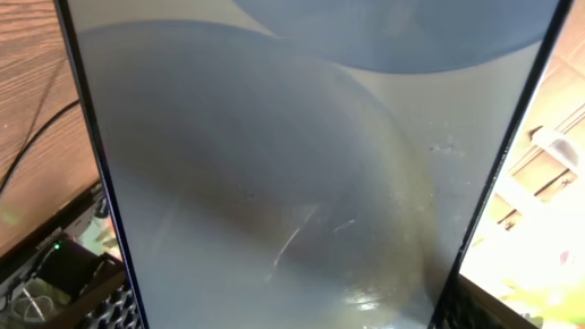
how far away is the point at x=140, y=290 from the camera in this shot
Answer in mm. 89
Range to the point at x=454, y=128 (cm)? 7.0
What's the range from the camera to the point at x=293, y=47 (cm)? 6.3
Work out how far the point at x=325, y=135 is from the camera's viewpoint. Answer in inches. 2.8
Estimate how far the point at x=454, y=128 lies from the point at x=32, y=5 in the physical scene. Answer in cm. 32.3
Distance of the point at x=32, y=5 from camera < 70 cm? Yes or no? Yes
